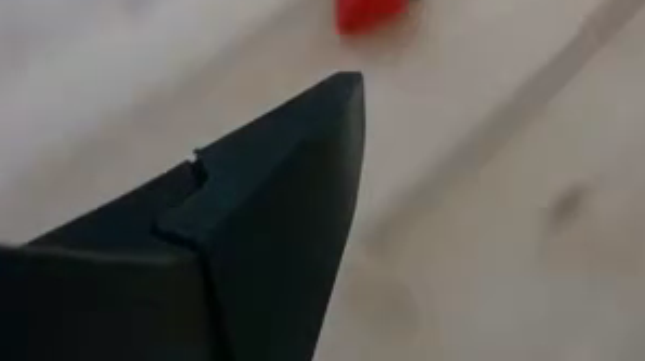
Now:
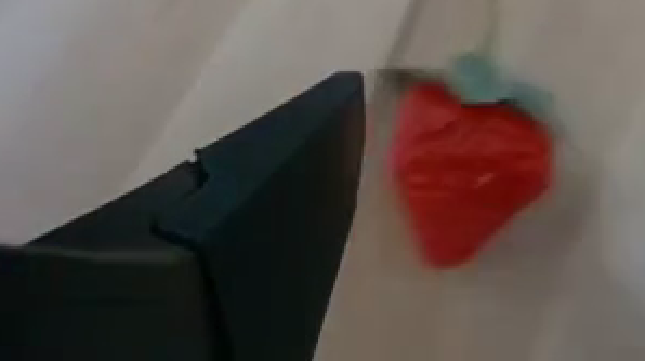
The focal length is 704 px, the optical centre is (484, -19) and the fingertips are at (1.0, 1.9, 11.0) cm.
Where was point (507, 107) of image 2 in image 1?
out of view
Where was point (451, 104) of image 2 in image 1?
out of view
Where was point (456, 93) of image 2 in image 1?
out of view
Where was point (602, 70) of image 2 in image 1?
out of view
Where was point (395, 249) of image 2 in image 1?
[324, 28]
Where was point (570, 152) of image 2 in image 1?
[425, 10]
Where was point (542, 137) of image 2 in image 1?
out of view
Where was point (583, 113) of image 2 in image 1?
[438, 1]
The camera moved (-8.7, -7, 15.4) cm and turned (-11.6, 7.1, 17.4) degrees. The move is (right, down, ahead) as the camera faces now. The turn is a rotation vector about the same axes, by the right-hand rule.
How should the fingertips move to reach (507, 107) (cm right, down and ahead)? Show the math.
In image 1: out of view, so can't triangulate
Depth ≈ 13.3 cm
Right of the camera = (x - centre x) * depth / focal length = (507 - 484) * 13.3 / 704 = 0.4 cm
Down from the camera = (y - centre y) * depth / focal length = (107 - (-19)) * 13.3 / 704 = 2.4 cm
Offset = (right, down, depth) - fingertips = (0.4, 2.4, 13.3) - (1.0, 1.9, 11.0) = (-0.6, 0.5, 2.3) cm
Would closing now pinch that exact spot? no
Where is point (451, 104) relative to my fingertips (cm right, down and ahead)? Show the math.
In image 1: out of view, so can't triangulate
Depth ≈ 13.3 cm
Right of the camera = (x - centre x) * depth / focal length = (451 - 484) * 13.3 / 704 = -0.6 cm
Down from the camera = (y - centre y) * depth / focal length = (104 - (-19)) * 13.3 / 704 = 2.3 cm
Offset = (right, down, depth) - fingertips = (-0.6, 2.3, 13.3) - (1.0, 1.9, 11.0) = (-1.6, 0.4, 2.3) cm
Would closing now pinch that exact spot? no
